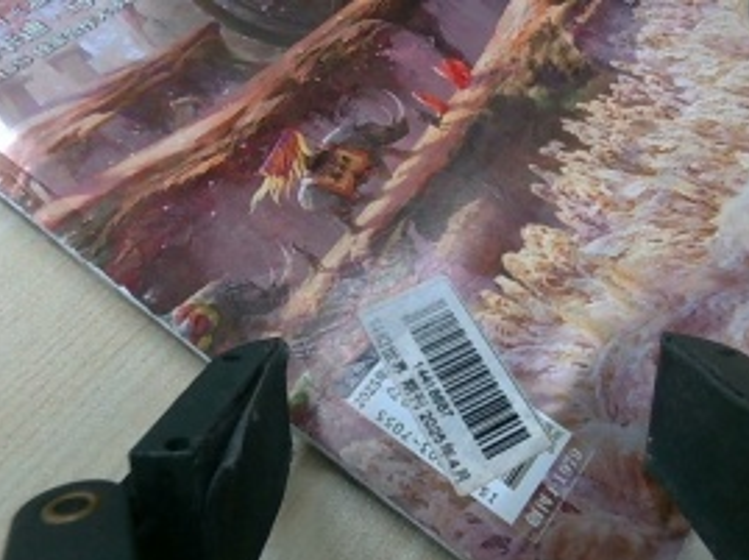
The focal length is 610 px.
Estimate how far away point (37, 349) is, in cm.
12.3
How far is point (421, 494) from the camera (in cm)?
10.6
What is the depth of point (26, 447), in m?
0.114
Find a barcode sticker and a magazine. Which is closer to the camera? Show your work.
Barcode sticker: pixel (460, 383), depth ≈ 11.5 cm
Magazine: pixel (530, 168), depth ≈ 13.8 cm
Comparison: 11.5 < 13.8
Answer: barcode sticker
